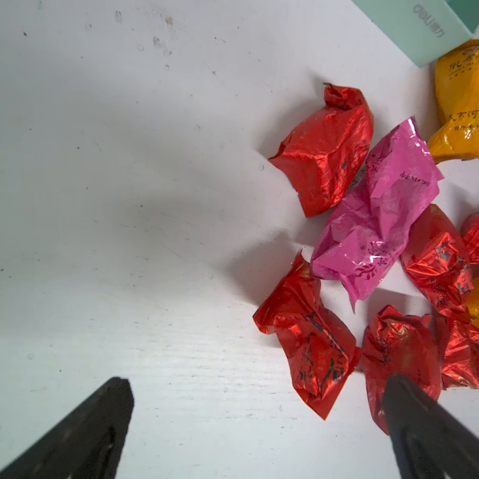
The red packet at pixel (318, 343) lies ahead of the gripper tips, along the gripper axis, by 5.4 centimeters.
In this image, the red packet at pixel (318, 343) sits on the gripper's right.
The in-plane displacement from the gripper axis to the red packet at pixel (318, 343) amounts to 3.4 centimeters right and 3.8 centimeters down.
